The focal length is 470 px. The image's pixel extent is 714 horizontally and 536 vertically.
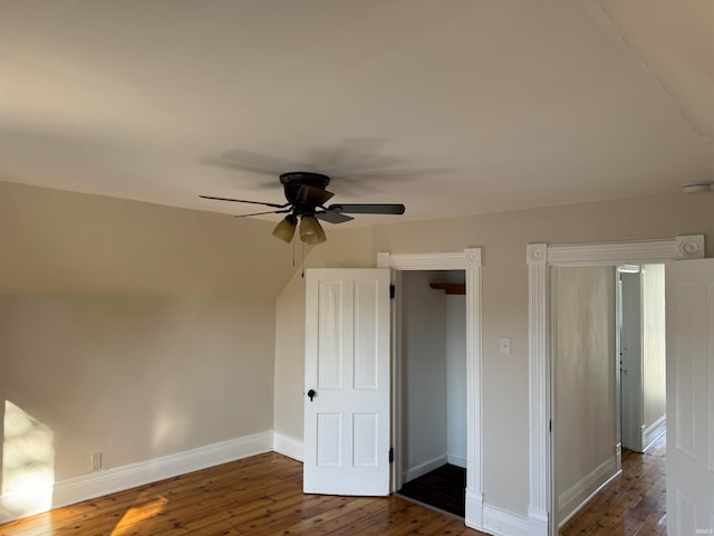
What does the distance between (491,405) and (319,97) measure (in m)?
2.96

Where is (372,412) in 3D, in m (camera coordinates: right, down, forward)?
(0.14, 1.34, 4.33)

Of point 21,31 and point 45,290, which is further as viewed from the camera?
point 45,290

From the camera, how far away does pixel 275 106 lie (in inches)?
63.9

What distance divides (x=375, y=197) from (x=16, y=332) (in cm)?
312

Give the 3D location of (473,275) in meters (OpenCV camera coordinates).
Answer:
(0.95, 0.06, 3.80)

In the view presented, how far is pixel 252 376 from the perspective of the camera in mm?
5336

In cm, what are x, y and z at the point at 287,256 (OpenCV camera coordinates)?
(-75, -13, 500)

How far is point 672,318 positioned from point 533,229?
1.08 meters

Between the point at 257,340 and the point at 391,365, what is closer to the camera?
the point at 391,365

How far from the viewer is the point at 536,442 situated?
343cm

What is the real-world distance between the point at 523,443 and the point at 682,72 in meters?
3.01

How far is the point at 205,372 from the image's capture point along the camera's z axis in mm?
4953

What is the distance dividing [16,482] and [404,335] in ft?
11.5

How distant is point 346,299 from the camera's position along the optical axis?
441 centimetres

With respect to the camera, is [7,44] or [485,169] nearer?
[7,44]

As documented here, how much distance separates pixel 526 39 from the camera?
116 cm

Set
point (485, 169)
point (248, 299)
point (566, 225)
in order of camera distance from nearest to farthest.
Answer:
point (485, 169)
point (566, 225)
point (248, 299)

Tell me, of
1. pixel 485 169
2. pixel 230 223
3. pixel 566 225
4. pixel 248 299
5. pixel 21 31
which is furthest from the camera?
pixel 248 299

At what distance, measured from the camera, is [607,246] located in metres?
3.14

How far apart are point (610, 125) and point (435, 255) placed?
2354mm

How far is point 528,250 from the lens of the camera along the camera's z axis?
11.5 ft

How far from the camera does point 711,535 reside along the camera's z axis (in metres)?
2.38
